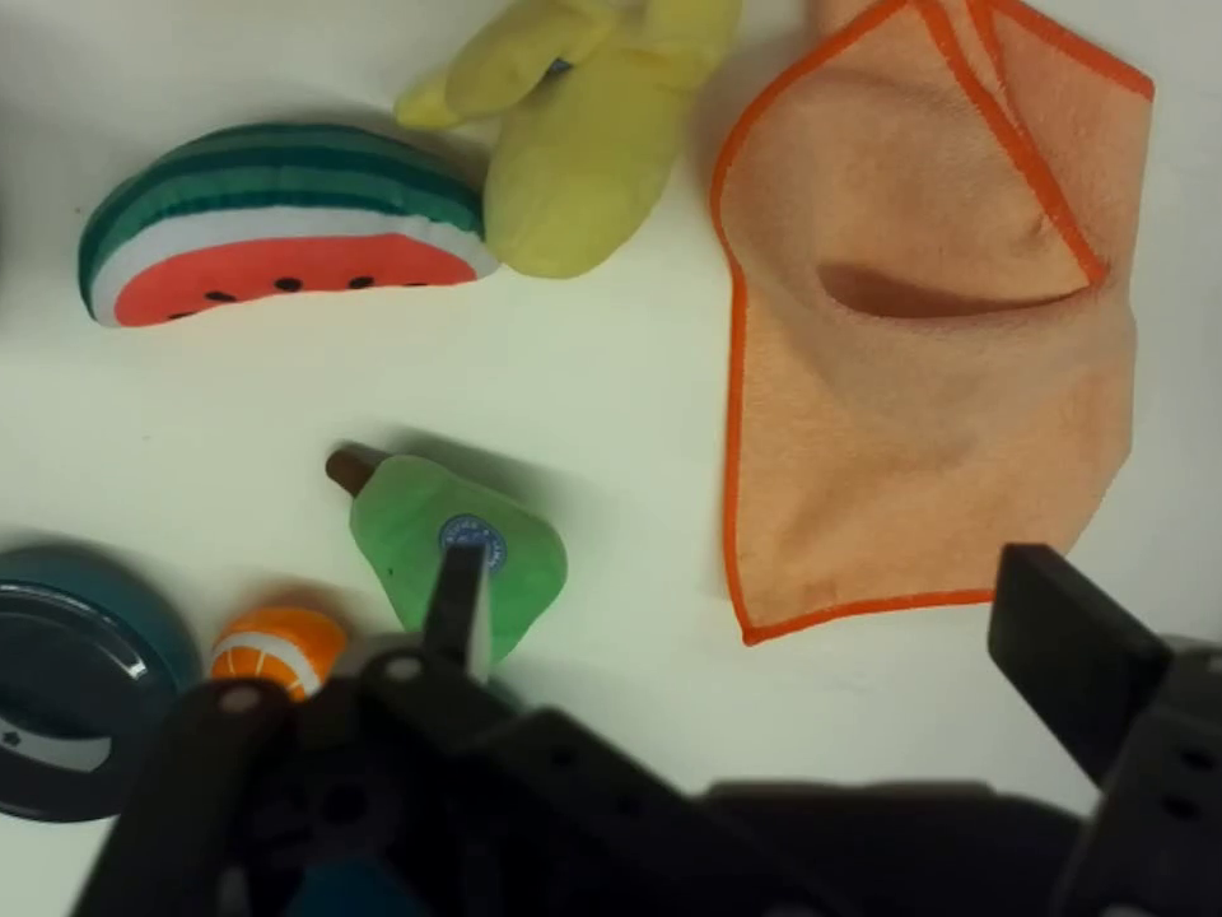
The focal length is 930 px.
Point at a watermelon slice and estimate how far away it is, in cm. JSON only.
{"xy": [281, 236], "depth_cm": 27.2}
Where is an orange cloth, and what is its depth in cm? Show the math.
Pixel: (918, 420)
Edge pixels: (731, 322), (1134, 322)
Size in the image = 1134 - 731 = 403 px
True size ≈ 12.9 cm
Distance = focal length * true size / size in the image = 930 * 12.9 / 403 = 29.8 cm
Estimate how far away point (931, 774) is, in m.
0.423
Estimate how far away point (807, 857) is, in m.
0.087
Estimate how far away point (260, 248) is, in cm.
27.4
